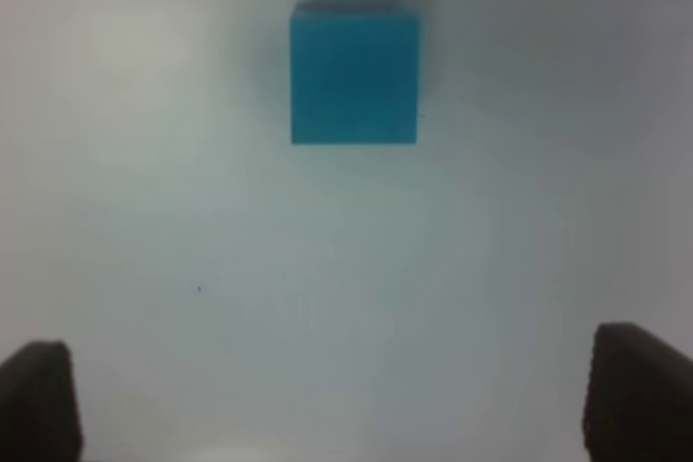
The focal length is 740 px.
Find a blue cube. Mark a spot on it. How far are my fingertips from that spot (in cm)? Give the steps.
Where the fingertips would meet: pixel (323, 373), depth ≈ 12.0 cm
Blue cube: pixel (355, 73), depth ≈ 23.0 cm
Forward = object depth − fingertip depth = 23.0 − 12.0 = 11.0 cm
Right of the fingertips ≈ 1.4 cm
Down from the fingertips ≈ -6.4 cm
Straight-line distance = √(forward² + right² + down²) = √(11.0² + 1.4² + (-6.4)²) = 12.8 cm
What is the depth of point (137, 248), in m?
0.29
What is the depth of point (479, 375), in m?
0.30
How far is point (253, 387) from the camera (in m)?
0.31
